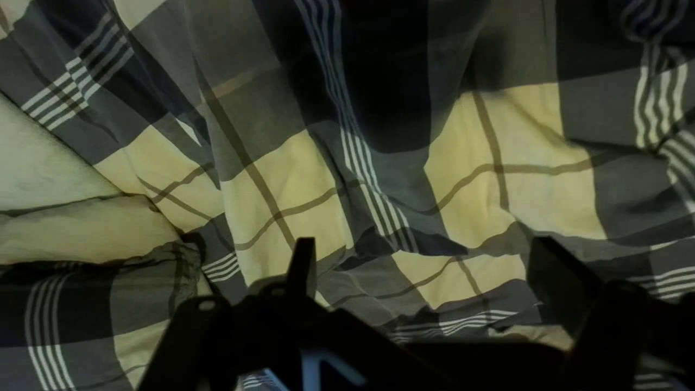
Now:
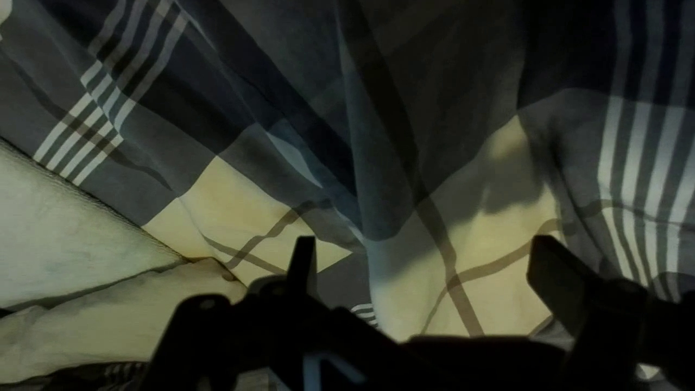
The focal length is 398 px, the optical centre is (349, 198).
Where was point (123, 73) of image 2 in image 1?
[95, 67]
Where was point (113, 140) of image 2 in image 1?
[81, 104]
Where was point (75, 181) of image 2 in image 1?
[48, 127]
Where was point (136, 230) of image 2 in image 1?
[89, 167]
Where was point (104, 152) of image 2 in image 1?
[74, 111]
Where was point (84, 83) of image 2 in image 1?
[68, 68]
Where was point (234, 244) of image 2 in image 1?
[159, 185]
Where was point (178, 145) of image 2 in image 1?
[125, 115]
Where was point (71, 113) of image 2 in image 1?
[55, 83]
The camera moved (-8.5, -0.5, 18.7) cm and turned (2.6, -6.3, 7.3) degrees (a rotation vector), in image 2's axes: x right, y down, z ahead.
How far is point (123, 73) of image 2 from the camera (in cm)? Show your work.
Same point in image 1: (95, 67)
Lens distortion: small
Without the rotation = (95, 67) rotated by (-2.6, 6.3, -7.3) degrees = (143, 122)
Shift in y = 122 - 73 = 49 px
Pixels from centre = 122 - 198 = -76 px
Depth = (focal length * move down - pixels from centre * move ahead) / shift = (398 * (-0.5) - (-76) * 18.7) / 49 = (-199 - (-1421.2)) / 49 = 1222.2 / 49 = 24.9 cm
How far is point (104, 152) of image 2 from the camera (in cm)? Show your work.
Same point in image 1: (74, 111)
Lens distortion: small
Without the rotation = (74, 111) rotated by (-2.6, 6.3, -7.3) degrees = (129, 165)
Shift in x = 129 - 104 = 25 px
Pixels from centre = 129 - 349 = -220 px
Depth = (focal length * move right - pixels from centre * move ahead) / shift = (398 * (-8.5) - (-220) * 18.7) / 25 = (-3383 - (-4114)) / 25 = 731 / 25 = 29.2 cm
